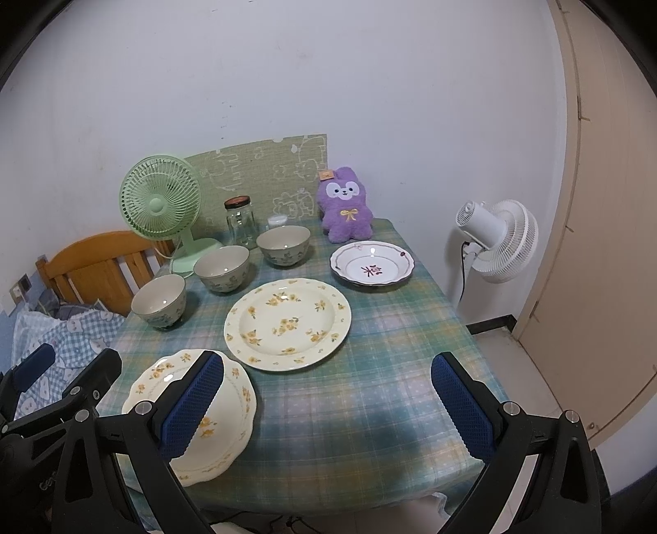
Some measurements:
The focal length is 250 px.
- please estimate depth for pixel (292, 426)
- Pixel (292, 426) sits about 277 millimetres away.
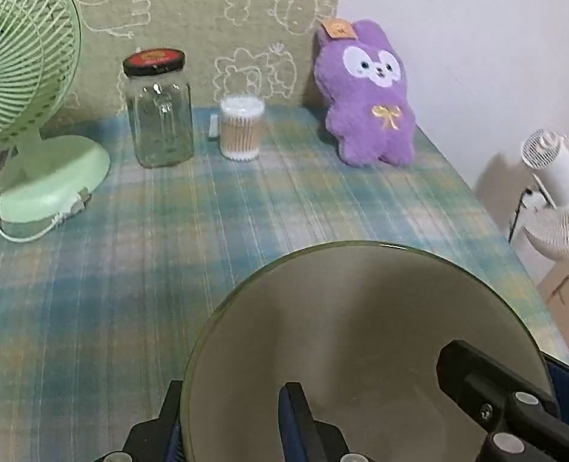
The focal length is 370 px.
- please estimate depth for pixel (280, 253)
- Pixel (280, 253) sits about 368 millimetres away.
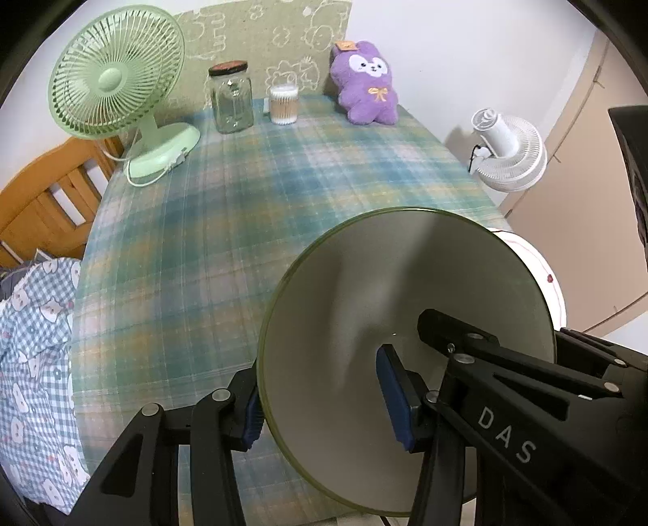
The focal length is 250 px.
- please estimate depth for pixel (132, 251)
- Pixel (132, 251) sits about 258 millimetres away.
